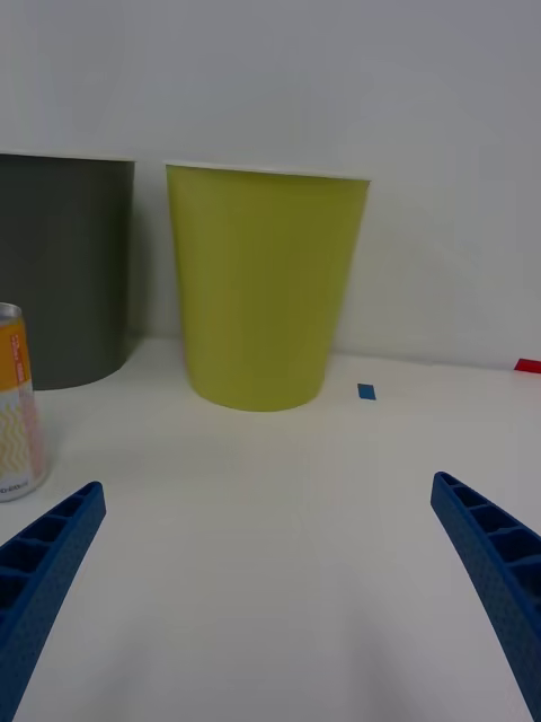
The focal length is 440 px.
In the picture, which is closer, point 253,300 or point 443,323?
point 253,300

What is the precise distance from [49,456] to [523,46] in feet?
1.99

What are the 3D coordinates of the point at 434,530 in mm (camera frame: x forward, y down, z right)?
(323, 124, 122)

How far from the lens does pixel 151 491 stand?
1.109 ft

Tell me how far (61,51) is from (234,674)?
0.60 meters

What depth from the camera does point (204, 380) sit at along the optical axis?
0.47 metres

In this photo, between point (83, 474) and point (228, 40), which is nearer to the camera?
point (83, 474)

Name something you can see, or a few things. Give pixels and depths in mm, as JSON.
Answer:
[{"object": "can", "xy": [20, 406], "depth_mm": 294}, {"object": "light green bin", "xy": [264, 289], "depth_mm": 395}, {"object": "gray bin", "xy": [63, 272], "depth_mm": 417}]

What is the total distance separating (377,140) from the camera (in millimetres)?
496

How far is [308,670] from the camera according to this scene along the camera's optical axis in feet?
0.74

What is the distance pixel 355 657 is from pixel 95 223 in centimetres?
40.3

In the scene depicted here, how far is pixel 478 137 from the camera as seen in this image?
1.606 ft

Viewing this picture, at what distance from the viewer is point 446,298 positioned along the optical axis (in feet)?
1.89

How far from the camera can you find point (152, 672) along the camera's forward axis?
21.9cm

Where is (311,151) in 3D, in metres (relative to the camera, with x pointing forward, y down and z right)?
(0.504, -0.241, 0.049)

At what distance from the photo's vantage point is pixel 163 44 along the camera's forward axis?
46.8cm

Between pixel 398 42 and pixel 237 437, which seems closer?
pixel 237 437

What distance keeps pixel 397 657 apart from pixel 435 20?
557mm
